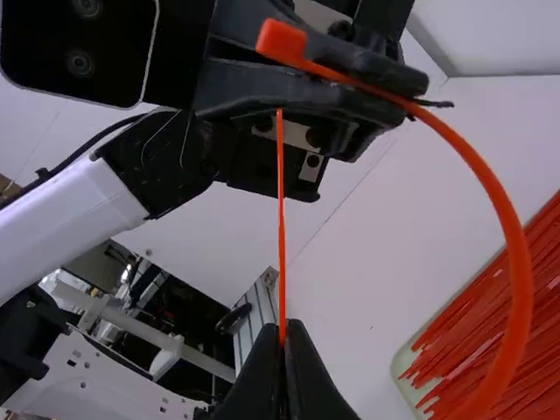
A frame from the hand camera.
| depth gap the point at (151,304) vs the point at (57,404) | 1470 mm. |
| how much farther the point at (414,295) is than the point at (328,149) | 379 mm. |
| which farther the point at (283,359) or the point at (465,250) | The point at (465,250). |
| viewer distance to the point at (350,242) | 718 mm. |
| 3D distance between the point at (465,250) and the point at (350,242) | 261 mm. |
